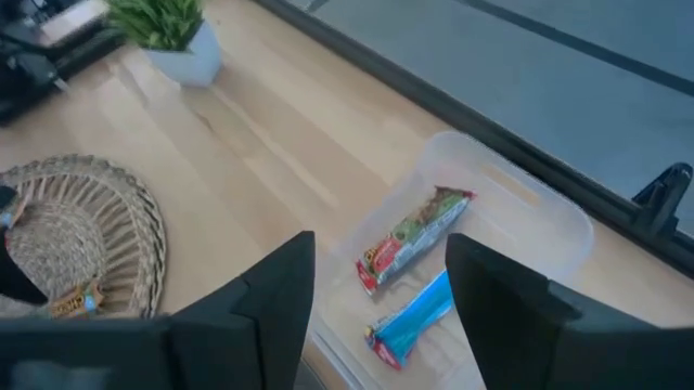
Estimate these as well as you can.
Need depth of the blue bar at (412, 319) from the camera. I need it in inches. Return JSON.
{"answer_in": 11.6}
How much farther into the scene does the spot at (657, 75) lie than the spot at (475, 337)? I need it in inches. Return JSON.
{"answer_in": 48.6}
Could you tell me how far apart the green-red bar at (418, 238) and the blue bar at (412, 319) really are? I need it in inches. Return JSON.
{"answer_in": 2.7}
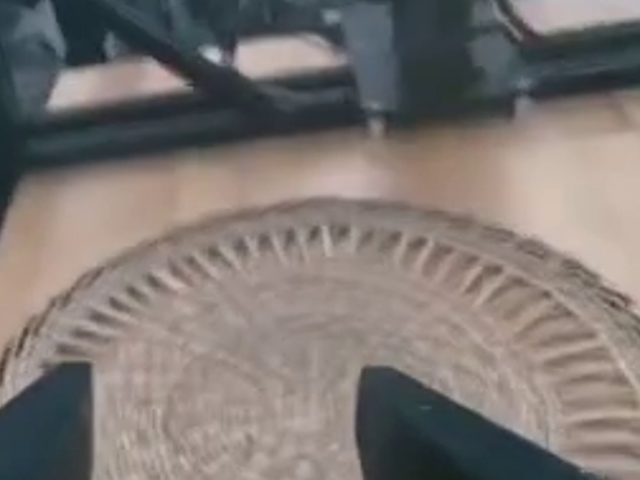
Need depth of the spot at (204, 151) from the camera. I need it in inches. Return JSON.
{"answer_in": 27.0}
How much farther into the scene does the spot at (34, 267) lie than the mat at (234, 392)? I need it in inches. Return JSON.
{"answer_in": 4.8}
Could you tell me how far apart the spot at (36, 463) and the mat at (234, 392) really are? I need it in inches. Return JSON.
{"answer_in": 15.4}
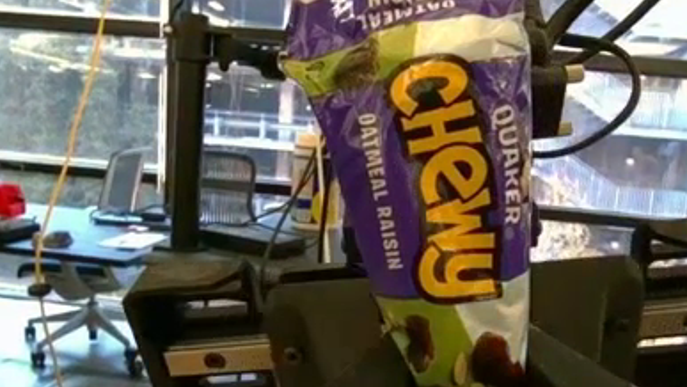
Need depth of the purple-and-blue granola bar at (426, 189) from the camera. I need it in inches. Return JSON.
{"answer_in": 3.1}
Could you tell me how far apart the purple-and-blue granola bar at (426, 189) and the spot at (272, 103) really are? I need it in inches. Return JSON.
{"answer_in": 129.2}
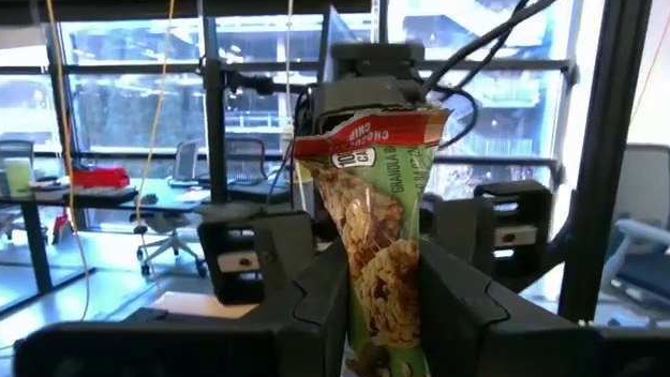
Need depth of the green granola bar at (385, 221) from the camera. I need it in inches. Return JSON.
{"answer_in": 3.6}
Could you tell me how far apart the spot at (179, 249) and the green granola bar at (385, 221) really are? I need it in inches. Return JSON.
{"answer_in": 129.8}
